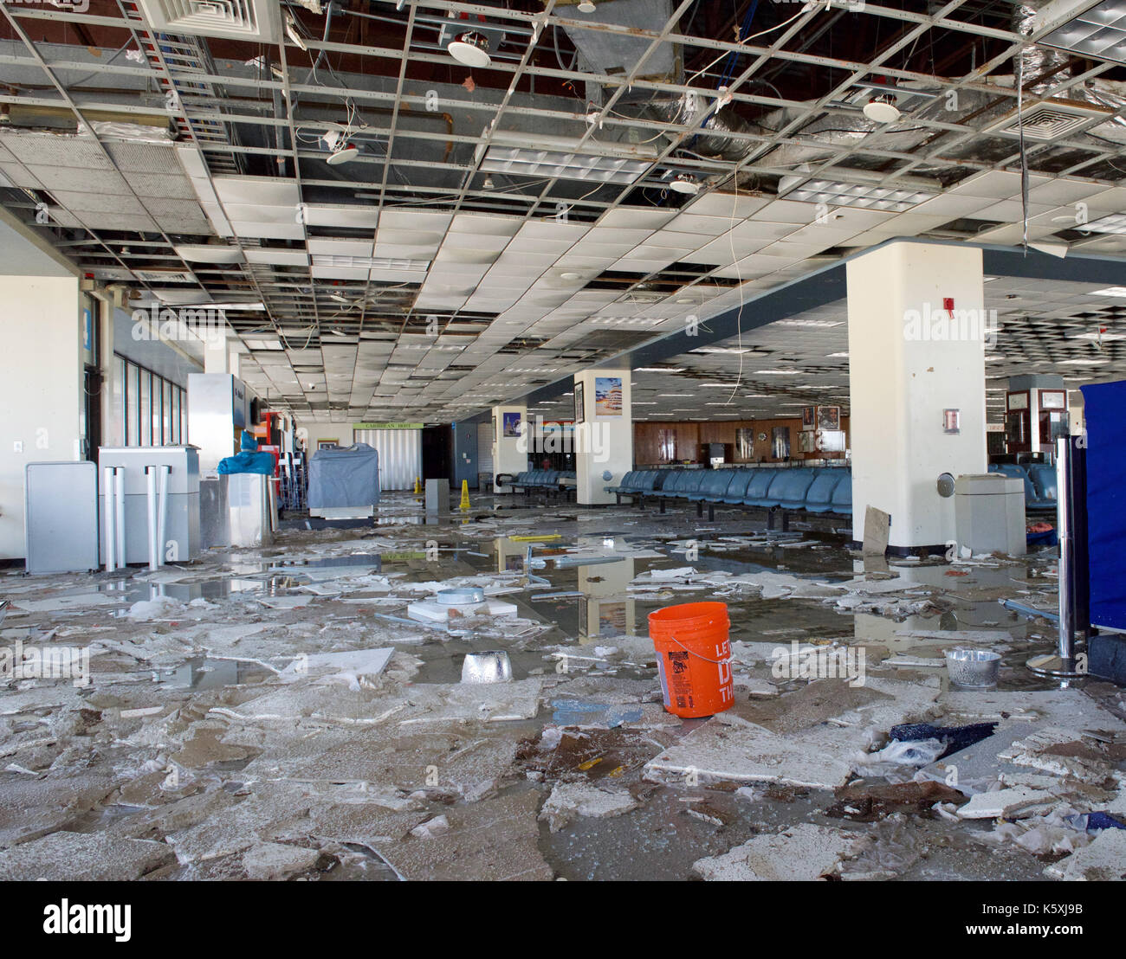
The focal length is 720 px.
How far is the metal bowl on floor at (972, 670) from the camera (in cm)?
309.0
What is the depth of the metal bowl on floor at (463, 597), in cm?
530.5
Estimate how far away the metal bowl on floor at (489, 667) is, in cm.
336.5
